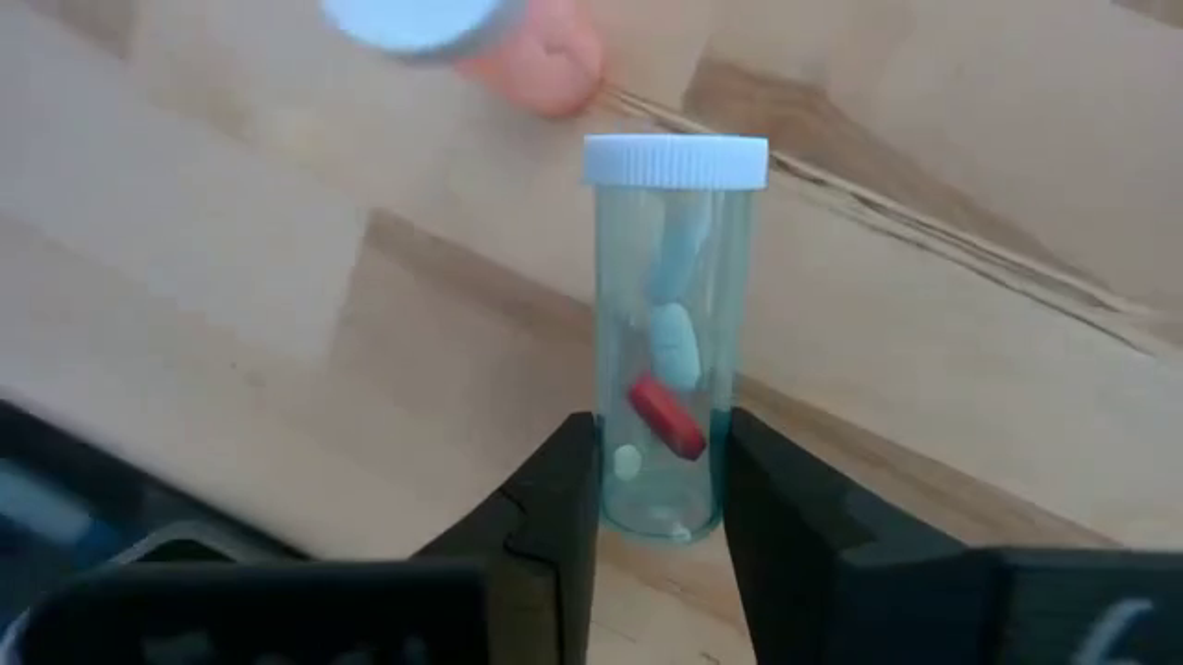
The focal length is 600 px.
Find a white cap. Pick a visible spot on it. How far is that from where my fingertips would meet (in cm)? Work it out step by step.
Where the fingertips would meet: at (660, 434), depth: about 10.9 cm
White cap: at (631, 159), depth: about 8.3 cm
Ahead = object depth - fingertip depth = 8.3 - 10.9 = -2.6 cm
Right of the fingertips: about -0.7 cm
Down from the fingertips: about -4.3 cm
Total distance = sqrt(ahead^2 + right^2 + down^2) = sqrt((-2.6)^2 + (-0.7)^2 + (-4.3)^2) = 5.1 cm
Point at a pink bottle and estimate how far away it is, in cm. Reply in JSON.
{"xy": [551, 71], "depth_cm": 11.0}
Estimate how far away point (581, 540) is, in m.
0.077
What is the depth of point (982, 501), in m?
0.125
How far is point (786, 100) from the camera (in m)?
0.117
